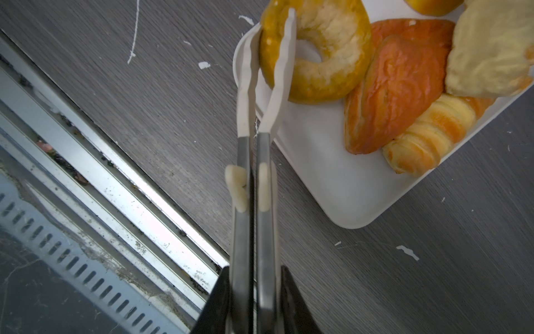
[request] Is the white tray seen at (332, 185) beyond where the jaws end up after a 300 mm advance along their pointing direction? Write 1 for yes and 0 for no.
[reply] 0
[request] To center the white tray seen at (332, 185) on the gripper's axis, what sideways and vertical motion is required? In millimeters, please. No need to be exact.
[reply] right: 88 mm / down: 21 mm
